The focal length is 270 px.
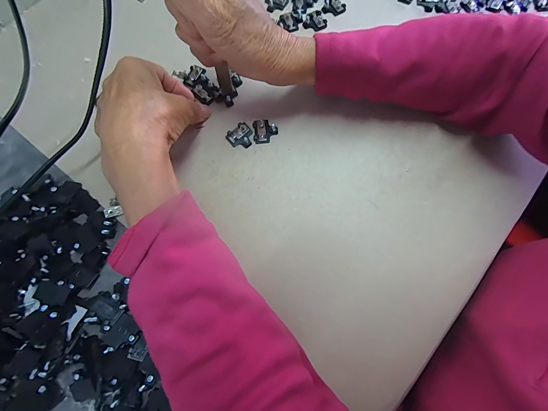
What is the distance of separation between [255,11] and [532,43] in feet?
0.671

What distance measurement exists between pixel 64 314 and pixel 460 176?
371 millimetres

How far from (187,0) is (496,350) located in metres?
0.313

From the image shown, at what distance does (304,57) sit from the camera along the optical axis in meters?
0.209

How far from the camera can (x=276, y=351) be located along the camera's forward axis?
0.184m

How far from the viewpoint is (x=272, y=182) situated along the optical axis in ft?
0.844

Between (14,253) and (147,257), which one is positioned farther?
(14,253)

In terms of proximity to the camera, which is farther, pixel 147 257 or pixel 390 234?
pixel 390 234

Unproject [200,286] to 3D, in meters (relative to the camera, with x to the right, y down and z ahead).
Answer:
(-0.044, 0.049, 0.160)

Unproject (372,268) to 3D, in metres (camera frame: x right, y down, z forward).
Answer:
(0.088, 0.056, 0.238)

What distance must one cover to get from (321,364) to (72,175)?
0.943 ft

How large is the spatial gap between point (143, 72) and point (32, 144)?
16.5 cm

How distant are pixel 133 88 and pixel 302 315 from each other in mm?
219

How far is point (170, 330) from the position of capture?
153mm

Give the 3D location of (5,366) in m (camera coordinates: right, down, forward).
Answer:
(-0.205, 0.123, 0.203)

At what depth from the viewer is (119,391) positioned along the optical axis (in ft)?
0.697

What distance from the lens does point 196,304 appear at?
6.25 inches

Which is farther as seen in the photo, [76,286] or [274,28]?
[76,286]

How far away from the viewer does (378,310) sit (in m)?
0.230

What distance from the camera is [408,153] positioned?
260 mm

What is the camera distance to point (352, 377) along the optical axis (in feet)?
0.701

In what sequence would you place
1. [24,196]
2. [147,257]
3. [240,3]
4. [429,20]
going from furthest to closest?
[24,196] → [429,20] → [240,3] → [147,257]

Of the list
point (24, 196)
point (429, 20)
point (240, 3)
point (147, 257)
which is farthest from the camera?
point (24, 196)
